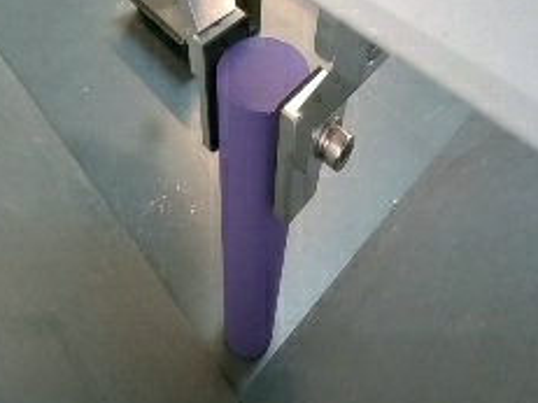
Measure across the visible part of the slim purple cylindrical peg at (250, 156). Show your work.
Actual size ≈ 14.5 cm
Opposite edges: (226, 341), (267, 38)
Size in the image = √((267 - 226)² + (341 - 38)²) = 306 px
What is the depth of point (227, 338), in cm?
23.2
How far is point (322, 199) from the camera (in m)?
0.29
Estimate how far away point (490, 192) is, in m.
0.22
